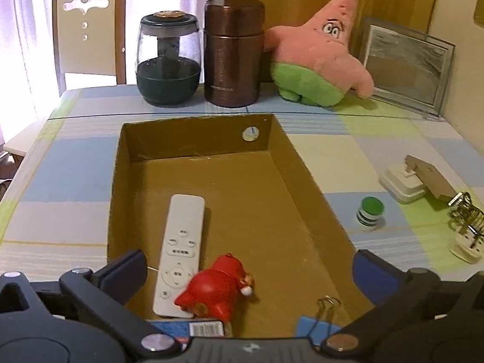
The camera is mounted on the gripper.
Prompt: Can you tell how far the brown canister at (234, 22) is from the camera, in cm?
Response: 49.4 centimeters

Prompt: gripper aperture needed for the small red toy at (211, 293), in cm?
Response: 4.1 centimeters

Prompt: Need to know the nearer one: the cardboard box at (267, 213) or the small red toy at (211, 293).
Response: the small red toy

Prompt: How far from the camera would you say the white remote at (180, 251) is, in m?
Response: 0.309 meters

